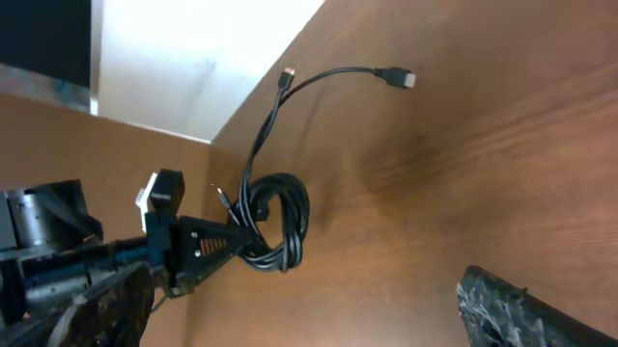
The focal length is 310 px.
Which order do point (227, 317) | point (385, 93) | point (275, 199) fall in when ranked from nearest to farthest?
point (385, 93) < point (275, 199) < point (227, 317)

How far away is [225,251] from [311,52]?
1.342 feet

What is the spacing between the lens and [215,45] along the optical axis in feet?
2.342

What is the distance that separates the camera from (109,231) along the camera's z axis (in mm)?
920

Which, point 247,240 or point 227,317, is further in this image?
point 227,317

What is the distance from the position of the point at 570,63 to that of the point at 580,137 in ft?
0.186

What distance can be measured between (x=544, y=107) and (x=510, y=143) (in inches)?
1.30

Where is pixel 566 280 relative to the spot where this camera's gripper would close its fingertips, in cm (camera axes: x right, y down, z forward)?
(16.6, 3.4, 10.2)

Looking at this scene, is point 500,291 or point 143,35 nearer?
point 500,291

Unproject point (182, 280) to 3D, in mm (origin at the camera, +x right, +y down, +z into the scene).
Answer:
(-123, 108, 310)

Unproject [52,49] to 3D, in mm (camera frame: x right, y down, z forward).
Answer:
(-650, -315, 795)

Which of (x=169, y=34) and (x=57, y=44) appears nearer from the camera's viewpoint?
(x=169, y=34)

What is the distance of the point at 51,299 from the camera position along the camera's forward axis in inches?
10.69

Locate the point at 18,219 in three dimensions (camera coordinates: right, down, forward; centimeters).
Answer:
(-24.9, 4.1, 26.9)

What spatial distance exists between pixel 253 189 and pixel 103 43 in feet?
2.010

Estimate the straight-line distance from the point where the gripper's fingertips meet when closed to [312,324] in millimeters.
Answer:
357

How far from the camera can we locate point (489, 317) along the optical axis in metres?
0.080

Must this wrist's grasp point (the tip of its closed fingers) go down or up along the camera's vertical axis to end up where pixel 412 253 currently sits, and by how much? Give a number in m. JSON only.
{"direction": "down", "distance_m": 0.044}

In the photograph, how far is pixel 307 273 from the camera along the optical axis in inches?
17.50

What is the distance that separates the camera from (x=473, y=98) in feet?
0.918

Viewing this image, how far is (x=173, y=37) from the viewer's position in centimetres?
69.2

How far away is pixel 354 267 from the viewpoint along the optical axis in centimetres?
36.5

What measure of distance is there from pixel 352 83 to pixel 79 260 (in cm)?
38.3

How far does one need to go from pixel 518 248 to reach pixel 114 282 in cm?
25.0

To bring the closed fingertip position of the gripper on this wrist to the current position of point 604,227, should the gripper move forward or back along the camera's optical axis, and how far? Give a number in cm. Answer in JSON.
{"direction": "forward", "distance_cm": 9.3}

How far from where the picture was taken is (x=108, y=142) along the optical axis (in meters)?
0.994

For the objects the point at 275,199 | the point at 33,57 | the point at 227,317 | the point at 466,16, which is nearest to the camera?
the point at 466,16
